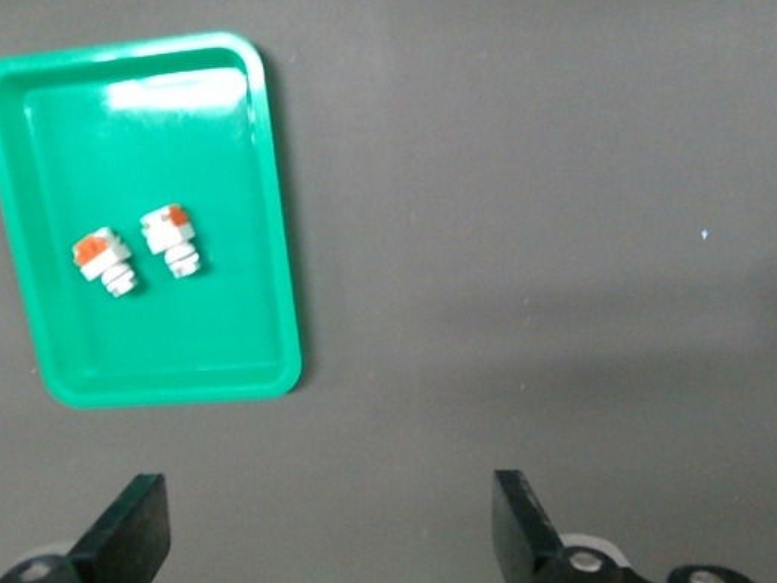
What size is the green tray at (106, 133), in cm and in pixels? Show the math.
Real size ≈ 33.3 cm
Edges: (115, 45), (162, 404)
Size in pixels = sqrt((162 - 115)^2 + (404 - 45)^2) = 362 px
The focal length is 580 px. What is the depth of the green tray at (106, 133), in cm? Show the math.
Depth = focal length * real size / size in pixels = 580 * 33.3 / 362 = 53.4 cm
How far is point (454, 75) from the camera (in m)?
0.50
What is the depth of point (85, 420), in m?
0.62
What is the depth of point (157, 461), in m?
0.62
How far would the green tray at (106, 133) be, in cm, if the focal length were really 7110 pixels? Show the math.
Depth = focal length * real size / size in pixels = 7110 * 33.3 / 362 = 654.0 cm
